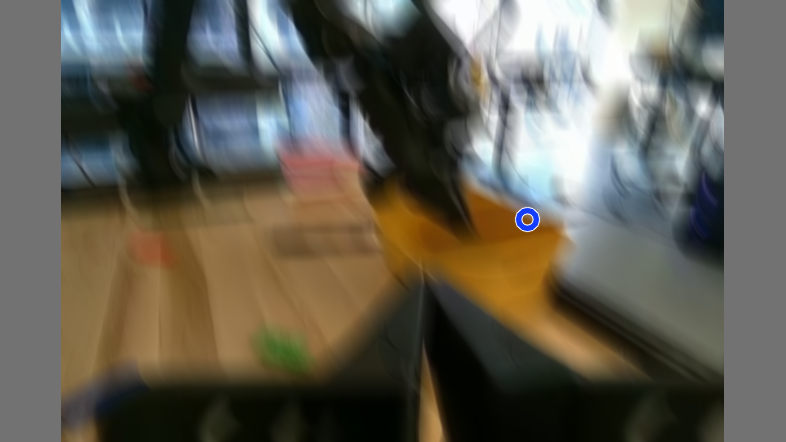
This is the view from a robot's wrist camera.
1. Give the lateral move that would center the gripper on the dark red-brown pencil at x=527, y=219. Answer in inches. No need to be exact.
6 to the right
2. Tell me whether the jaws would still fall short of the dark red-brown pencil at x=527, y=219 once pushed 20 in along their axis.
nope
